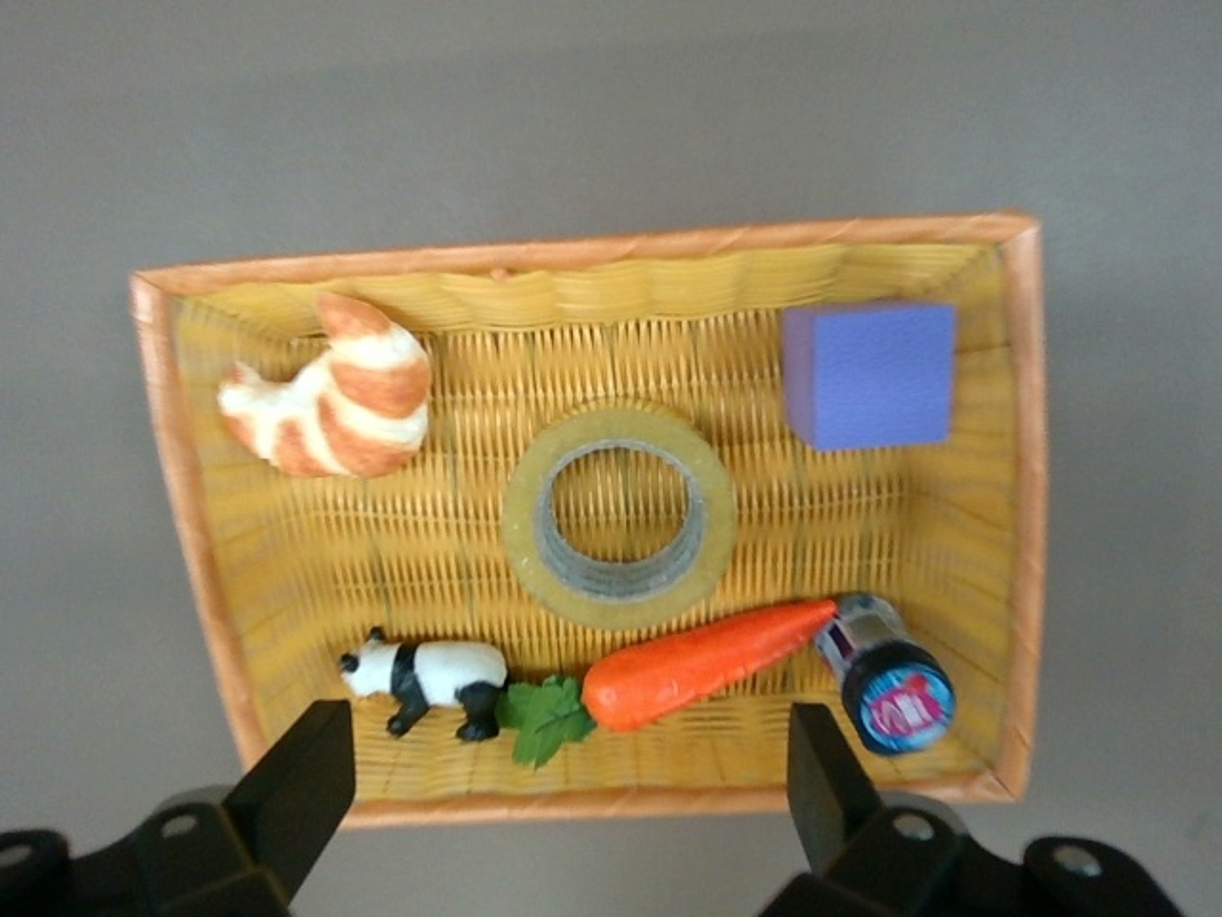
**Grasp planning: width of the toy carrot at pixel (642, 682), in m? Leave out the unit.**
0.033

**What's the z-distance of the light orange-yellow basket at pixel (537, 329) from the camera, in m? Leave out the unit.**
0.384

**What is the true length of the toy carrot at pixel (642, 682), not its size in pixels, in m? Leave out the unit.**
0.136

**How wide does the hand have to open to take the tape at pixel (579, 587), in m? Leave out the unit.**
0.111

